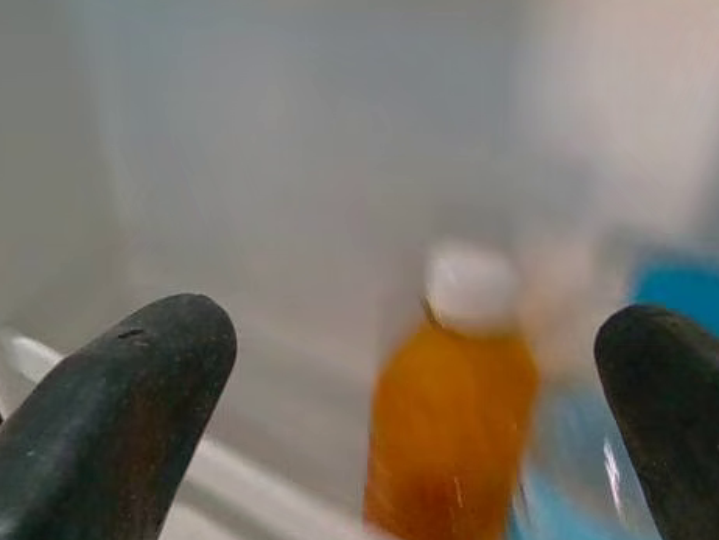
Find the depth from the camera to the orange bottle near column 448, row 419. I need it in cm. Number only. 19.8
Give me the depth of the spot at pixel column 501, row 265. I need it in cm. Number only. 19.6
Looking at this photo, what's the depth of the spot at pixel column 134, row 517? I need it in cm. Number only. 6.9
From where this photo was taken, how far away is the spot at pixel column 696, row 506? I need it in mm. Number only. 73
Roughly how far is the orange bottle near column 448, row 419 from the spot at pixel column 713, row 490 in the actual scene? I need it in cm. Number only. 13.1
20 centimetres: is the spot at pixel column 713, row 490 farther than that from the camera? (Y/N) N
